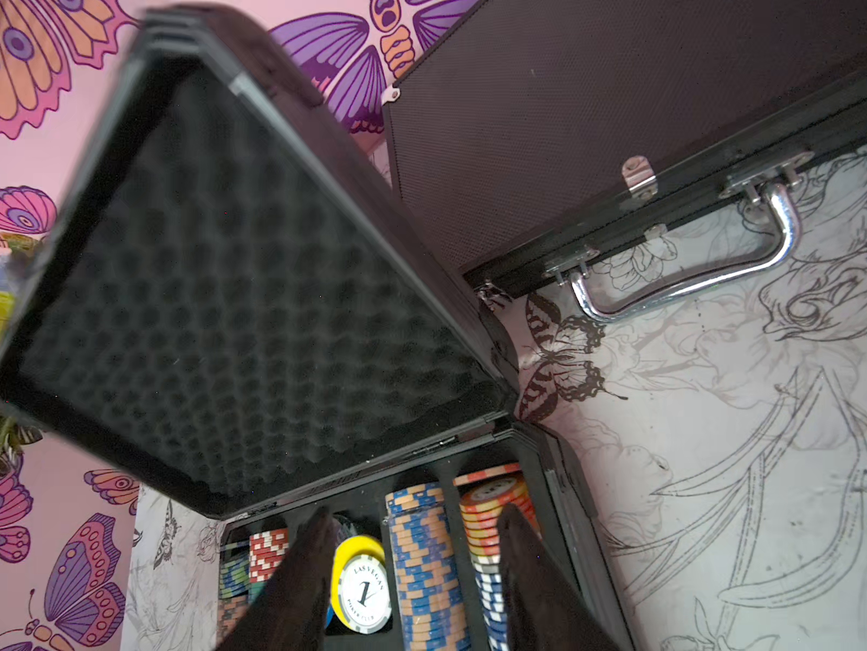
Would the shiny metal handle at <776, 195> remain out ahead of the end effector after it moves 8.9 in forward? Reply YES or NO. NO
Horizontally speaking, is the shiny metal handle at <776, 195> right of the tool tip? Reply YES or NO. YES
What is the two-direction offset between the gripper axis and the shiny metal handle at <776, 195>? 6.7 in to the right, 2.3 in up
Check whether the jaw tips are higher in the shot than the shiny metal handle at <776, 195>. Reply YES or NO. NO
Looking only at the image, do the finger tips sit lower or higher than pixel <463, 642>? higher
